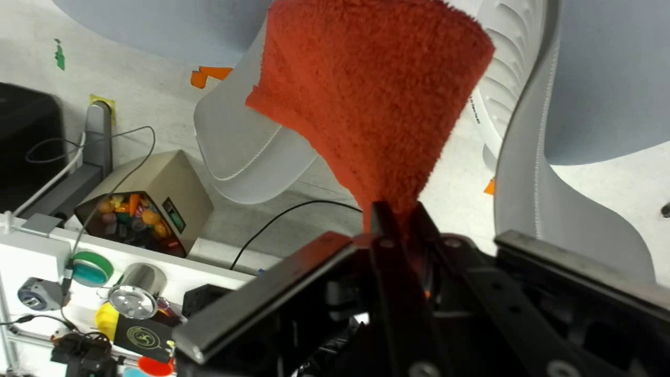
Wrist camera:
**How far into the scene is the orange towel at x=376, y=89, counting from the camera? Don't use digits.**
seven inches

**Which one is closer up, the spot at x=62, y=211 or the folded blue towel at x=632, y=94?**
not found

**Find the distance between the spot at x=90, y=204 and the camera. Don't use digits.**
forty-eight inches

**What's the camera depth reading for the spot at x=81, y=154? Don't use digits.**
fifty-four inches

